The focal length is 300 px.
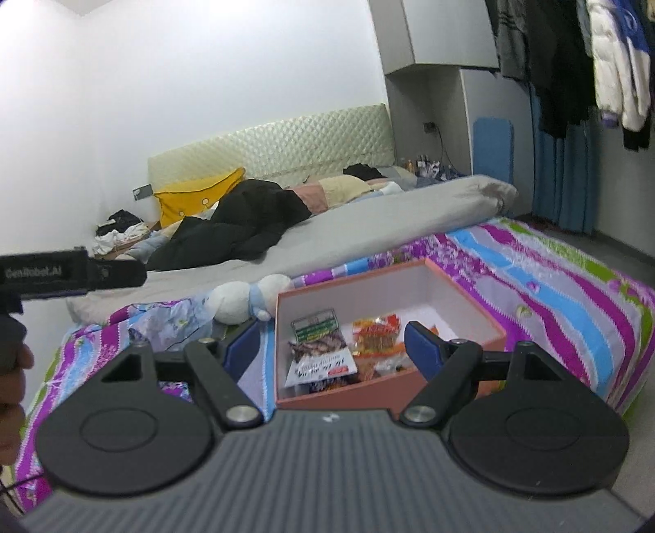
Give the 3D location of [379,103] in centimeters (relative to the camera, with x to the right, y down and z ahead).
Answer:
(35.8, -114.0, 210.3)

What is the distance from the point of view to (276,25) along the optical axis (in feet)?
5.79

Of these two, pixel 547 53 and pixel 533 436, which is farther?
pixel 547 53

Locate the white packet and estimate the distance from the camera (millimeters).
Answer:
[324, 365], 494 millimeters

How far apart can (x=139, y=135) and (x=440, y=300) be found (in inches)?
89.86

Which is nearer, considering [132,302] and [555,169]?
[132,302]

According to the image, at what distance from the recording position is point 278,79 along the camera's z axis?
1.91m

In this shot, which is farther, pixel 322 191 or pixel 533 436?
pixel 322 191

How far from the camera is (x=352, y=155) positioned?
6.972 feet

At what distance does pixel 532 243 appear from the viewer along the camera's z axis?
82.3cm

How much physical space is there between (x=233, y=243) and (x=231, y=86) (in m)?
1.49

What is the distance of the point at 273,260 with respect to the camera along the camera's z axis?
0.95m

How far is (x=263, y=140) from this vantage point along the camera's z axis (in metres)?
1.98

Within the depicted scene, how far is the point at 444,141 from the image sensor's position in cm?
214.1

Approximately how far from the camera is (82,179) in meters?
1.56

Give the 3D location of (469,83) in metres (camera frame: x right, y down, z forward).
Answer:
(0.939, -1.160, 1.699)

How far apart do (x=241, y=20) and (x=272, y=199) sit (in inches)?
66.27

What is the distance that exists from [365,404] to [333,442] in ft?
1.18
